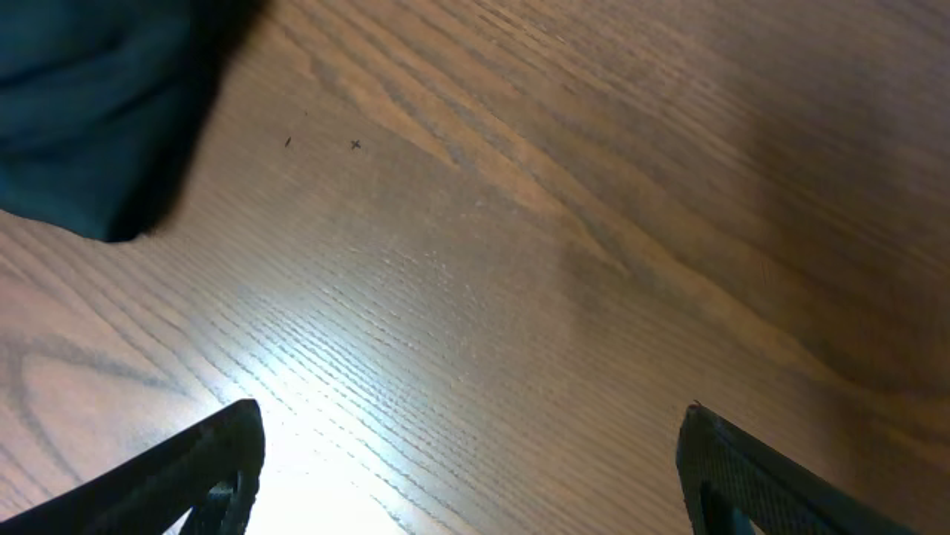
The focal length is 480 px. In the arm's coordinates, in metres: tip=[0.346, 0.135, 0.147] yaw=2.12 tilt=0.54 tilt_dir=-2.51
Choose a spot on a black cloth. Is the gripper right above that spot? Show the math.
Black cloth: at (110, 61)
Where the gripper would land: (485, 365)
Gap right in the picture ≈ -0.202 m
Gap up in the picture ≈ 0.159 m
Picture right, in the arm's axes = (cos(yaw), sin(yaw)) = (cos(2.12), sin(2.12)) = (-0.522, 0.853)
Picture up, in the arm's axes = (-sin(yaw), cos(yaw)) = (-0.853, -0.522)
Move = gap right * picture right + gap up * picture up = -0.202 * (-0.522, 0.853) + 0.159 * (-0.853, -0.522) = (-0.030, -0.255) m
New position = tip + move = (0.346, 0.135) + (-0.030, -0.255) = (0.316, -0.120) m
Length of the move = sqrt((-0.030)^2 + (-0.255)^2) = 0.257 m
Lined up (within 0.02 m)? 0.257 >= 0.02, so no
